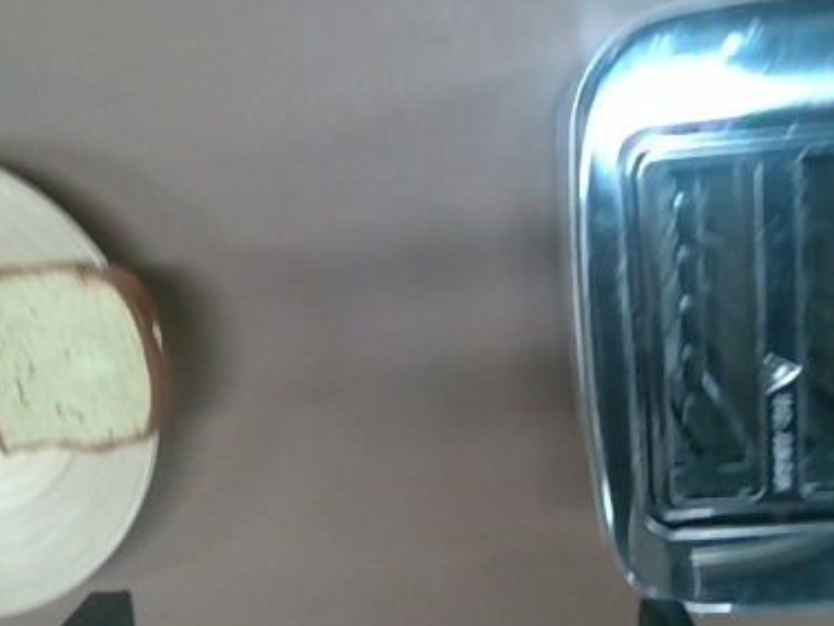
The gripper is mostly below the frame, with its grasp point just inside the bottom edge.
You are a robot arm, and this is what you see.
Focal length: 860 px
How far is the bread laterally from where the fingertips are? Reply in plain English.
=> I need to move sideways to line up with the bread, and the move is 222 mm to the left.
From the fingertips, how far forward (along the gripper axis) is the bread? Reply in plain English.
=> The approach-axis offset between the TCP and the bread is 370 mm.
